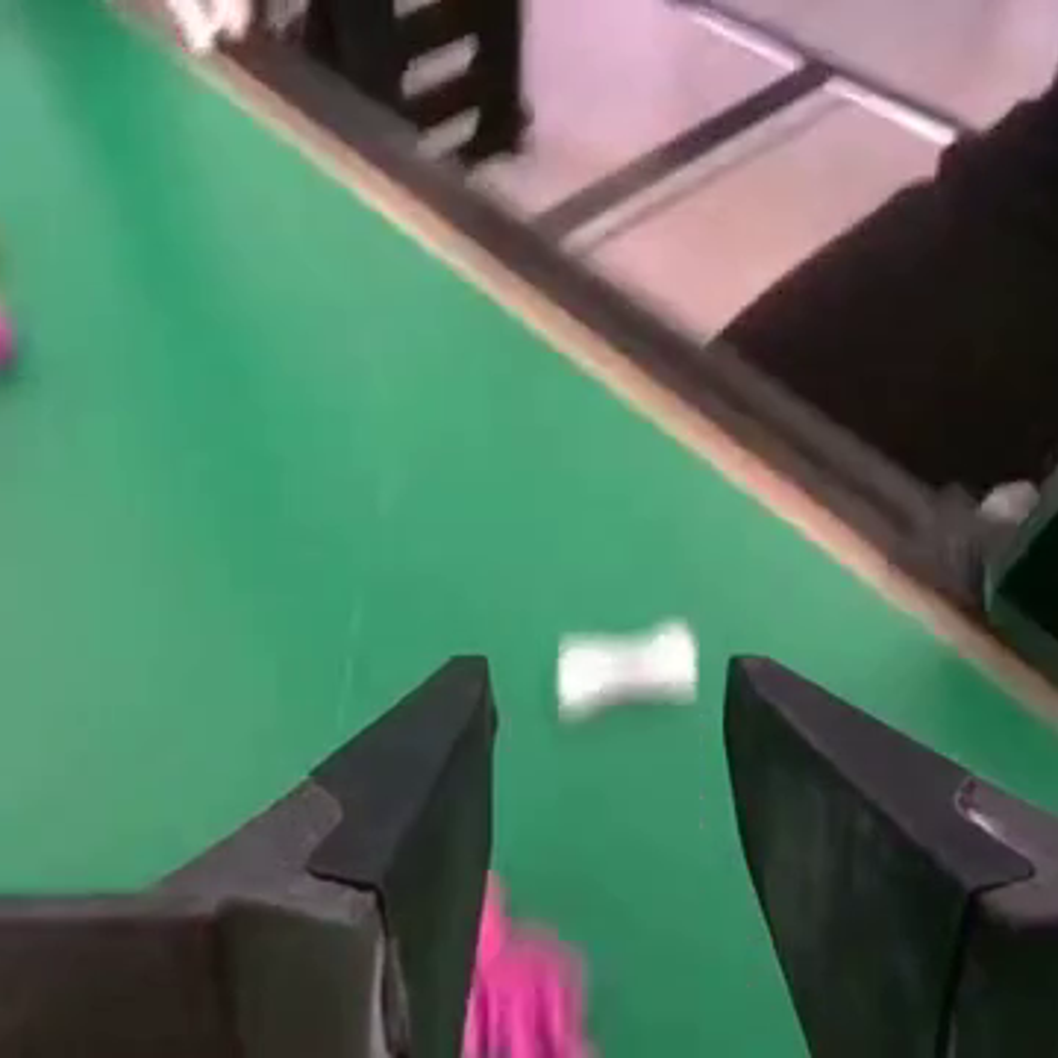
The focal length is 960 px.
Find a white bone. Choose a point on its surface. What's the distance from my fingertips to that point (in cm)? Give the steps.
Where the fingertips would meet: at (608, 703), depth ≈ 11.0 cm
White bone: at (618, 671), depth ≈ 17.8 cm
Forward = object depth − fingertip depth = 17.8 − 11.0 = 6.8 cm
Right of the fingertips ≈ 0.8 cm
Down from the fingertips ≈ 0.6 cm
Straight-line distance = √(forward² + right² + down²) = √(6.8² + 0.8² + 0.6²) = 6.9 cm
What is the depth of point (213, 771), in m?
0.17
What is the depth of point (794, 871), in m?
0.09
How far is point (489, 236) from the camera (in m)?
0.26
